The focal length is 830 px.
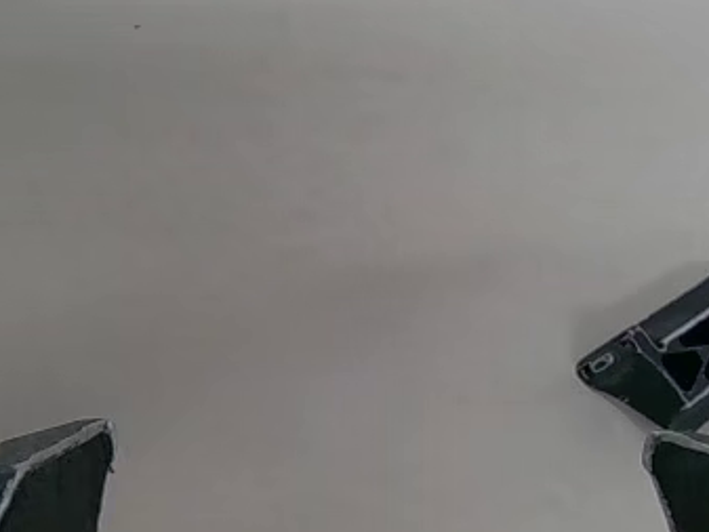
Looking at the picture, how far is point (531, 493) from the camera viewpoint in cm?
16.9

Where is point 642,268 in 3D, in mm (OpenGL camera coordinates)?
(75, -1, -217)

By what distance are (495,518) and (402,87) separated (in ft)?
0.41

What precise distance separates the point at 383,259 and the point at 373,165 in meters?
0.03

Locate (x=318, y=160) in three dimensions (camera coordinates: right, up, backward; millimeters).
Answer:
(-9, 25, -211)

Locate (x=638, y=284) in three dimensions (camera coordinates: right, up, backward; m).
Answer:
(0.073, -0.005, -0.213)

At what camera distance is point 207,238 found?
0.615 feet

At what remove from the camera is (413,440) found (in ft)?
0.56

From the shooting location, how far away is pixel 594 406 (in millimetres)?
188

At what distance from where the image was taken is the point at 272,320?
17.9 cm

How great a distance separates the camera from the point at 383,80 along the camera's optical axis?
0.23 meters

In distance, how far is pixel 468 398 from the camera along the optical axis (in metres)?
0.18

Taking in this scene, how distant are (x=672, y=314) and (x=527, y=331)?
3.4 cm

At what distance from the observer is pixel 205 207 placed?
193mm

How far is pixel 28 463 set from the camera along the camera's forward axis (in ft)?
0.25
